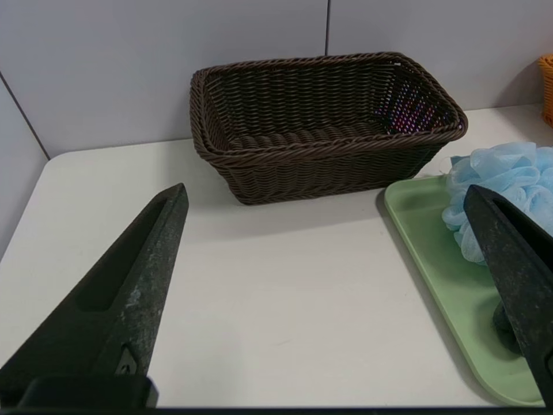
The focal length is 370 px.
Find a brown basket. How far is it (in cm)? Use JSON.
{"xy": [322, 125], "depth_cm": 55.3}
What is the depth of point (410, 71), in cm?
49.3
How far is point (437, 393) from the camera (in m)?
0.293
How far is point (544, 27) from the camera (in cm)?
53.1
